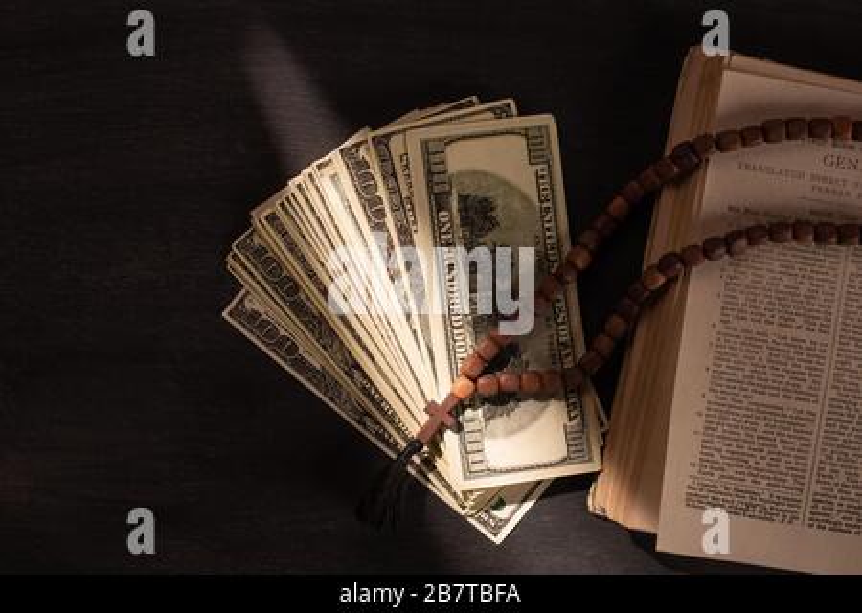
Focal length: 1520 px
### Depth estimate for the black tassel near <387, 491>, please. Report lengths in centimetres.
64.8 cm

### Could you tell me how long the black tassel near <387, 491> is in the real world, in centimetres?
4.1 cm

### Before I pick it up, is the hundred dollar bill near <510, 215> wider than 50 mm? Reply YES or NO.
YES

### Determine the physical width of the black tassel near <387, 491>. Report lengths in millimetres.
15 mm

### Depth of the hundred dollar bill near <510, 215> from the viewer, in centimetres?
66.0 cm

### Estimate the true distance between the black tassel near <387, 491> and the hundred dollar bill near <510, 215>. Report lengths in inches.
5.1 in

